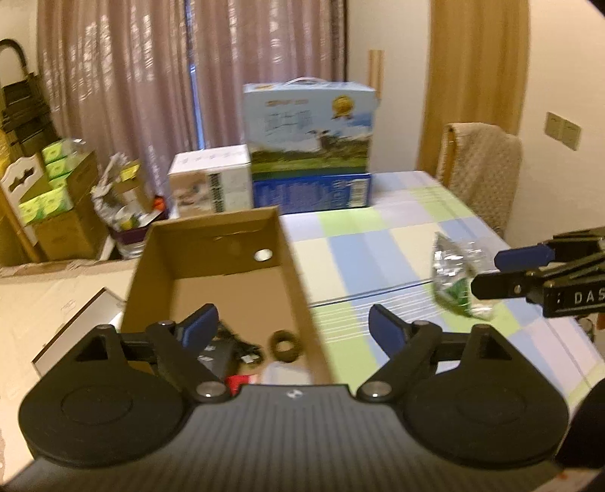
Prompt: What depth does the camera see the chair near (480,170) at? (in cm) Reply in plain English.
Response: The chair near (480,170) lies at roughly 83.1 cm from the camera.

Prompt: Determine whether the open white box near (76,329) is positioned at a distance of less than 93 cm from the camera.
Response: yes

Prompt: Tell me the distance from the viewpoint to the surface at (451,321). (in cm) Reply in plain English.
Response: The surface at (451,321) has a depth from the camera of 41.1 cm.

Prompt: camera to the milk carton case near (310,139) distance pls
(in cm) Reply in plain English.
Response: The distance from the camera to the milk carton case near (310,139) is 57.1 cm.

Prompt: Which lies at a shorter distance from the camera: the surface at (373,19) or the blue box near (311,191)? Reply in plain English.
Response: Checking the surface at (373,19) against the blue box near (311,191), the one with less depth is the blue box near (311,191).

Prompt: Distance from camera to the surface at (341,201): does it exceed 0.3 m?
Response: yes

